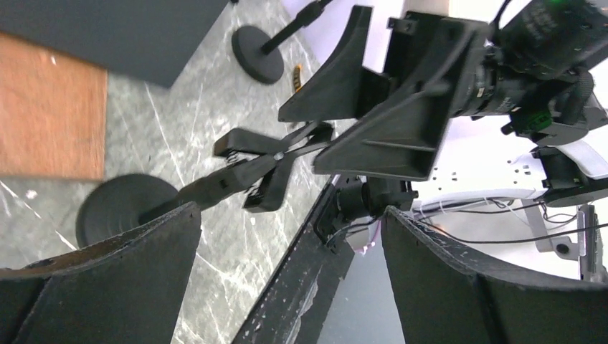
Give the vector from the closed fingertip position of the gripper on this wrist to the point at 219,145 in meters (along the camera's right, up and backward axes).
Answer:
(-0.043, 0.034, -0.030)

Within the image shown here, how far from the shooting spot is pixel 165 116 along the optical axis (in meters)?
0.39

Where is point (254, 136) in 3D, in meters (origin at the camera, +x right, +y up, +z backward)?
(-0.027, 0.021, -0.174)

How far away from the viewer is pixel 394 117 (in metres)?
0.19

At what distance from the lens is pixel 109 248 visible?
0.09m

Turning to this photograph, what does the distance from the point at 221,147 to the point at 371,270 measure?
52.2cm

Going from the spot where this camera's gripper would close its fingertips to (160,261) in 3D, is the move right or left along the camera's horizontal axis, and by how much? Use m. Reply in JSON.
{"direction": "left", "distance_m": 0.043}

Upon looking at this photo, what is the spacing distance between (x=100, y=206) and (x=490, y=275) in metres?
0.32

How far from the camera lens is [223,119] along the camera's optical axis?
1.486ft

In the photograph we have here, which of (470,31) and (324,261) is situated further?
(324,261)

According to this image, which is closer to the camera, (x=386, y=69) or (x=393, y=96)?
(x=393, y=96)

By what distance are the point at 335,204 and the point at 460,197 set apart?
0.21m

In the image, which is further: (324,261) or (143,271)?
(324,261)

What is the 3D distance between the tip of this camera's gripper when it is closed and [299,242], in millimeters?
357

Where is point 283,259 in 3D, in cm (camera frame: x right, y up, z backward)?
(-3.0, -12.9, -47.1)

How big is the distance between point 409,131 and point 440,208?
699 millimetres

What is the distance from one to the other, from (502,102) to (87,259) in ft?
0.97

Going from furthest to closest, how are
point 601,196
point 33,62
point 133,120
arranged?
point 601,196
point 133,120
point 33,62

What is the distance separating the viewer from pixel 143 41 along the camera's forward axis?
1.009 ft

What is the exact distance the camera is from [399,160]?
212 mm

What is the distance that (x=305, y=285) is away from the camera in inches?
18.67

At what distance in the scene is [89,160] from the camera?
296 mm

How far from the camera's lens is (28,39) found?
27.5 cm

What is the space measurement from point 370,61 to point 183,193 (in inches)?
23.21

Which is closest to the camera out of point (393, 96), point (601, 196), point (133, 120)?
point (393, 96)

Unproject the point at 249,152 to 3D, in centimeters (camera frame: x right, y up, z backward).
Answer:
(-3.0, 1.2, -17.3)

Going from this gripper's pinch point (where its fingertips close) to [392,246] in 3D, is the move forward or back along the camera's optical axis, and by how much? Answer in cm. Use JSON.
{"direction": "back", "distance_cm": 2.0}
